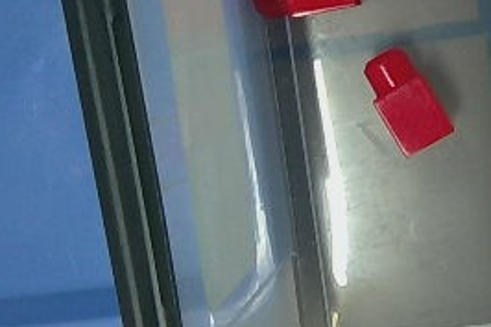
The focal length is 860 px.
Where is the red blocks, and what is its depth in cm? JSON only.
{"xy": [408, 98], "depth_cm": 47.0}
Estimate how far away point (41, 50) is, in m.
0.51
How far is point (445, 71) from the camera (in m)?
0.50
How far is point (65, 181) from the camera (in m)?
0.52
